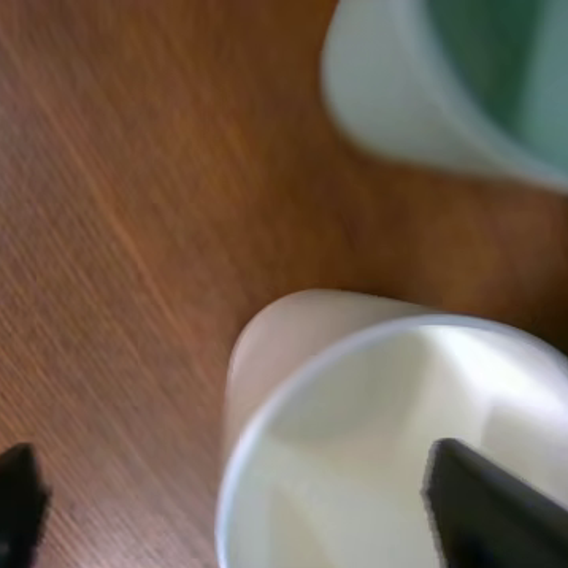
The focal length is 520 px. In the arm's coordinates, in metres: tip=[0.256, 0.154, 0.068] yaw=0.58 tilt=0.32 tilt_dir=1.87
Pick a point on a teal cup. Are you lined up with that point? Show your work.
Teal cup: at (525, 80)
Where the gripper would land: (217, 352)
Offset right in the image: about 0.096 m
Offset up in the image: about 0.089 m
Image right, in the arm's axes = (cos(yaw), sin(yaw)) = (cos(0.58), sin(0.58)) = (0.836, 0.548)
Image up, in the arm's axes = (-sin(yaw), cos(yaw)) = (-0.548, 0.836)
Move = offset right * image right + offset up * image up = 0.096 * (0.836, 0.548) + 0.089 * (-0.548, 0.836) = (0.031, 0.127) m
Goal = tip + move = (0.256, 0.154) + (0.031, 0.127) = (0.287, 0.281) m
Distance to move = sqrt(0.031^2 + 0.127^2) = 0.131 m
Lined up (within 0.02 m)? 0.131 >= 0.02, so no
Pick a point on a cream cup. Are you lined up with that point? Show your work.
Cream cup: at (399, 429)
Where the gripper would land: (217, 352)
Offset right in the image: about 0.061 m
Offset up in the image: about -0.026 m
Image right, in the arm's axes = (cos(yaw), sin(yaw)) = (cos(0.58), sin(0.58)) = (0.836, 0.548)
Image up, in the arm's axes = (-sin(yaw), cos(yaw)) = (-0.548, 0.836)
Move = offset right * image right + offset up * image up = 0.061 * (0.836, 0.548) + (-0.026) * (-0.548, 0.836) = (0.065, 0.012) m
Goal = tip + move = (0.256, 0.154) + (0.065, 0.012) = (0.321, 0.166) m
Distance to move = sqrt(0.065^2 + 0.012^2) = 0.066 m
Lined up (within 0.02 m)? 0.066 >= 0.02, so no
